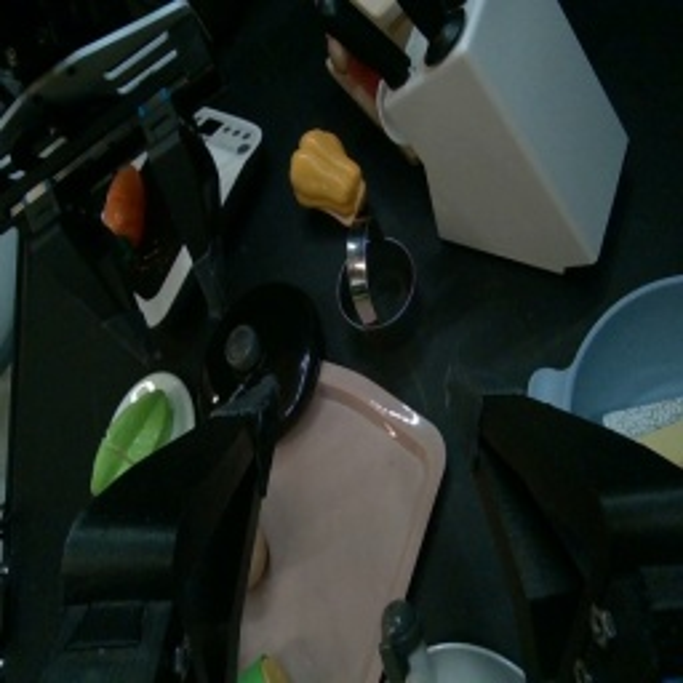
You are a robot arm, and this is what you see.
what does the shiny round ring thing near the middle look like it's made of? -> shiny metal
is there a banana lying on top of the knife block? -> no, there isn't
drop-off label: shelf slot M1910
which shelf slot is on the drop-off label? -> the label says shelf slot M1910.
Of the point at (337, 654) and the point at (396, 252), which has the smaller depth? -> The point at (337, 654).
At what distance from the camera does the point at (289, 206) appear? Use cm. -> About 39.2 cm.
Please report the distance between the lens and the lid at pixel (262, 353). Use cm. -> About 32.9 cm.
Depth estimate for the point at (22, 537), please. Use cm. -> About 38.9 cm.
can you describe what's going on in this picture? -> a robot's black gripper fingers reach over a dark surface scattered with kitchen things, including a pink tray, a white knife block and a blue container. there's also toy-looking food around, like a yellow pepper and a green leafy piece on a small white dish. another dark gripper seems to be reaching in from the upper left.
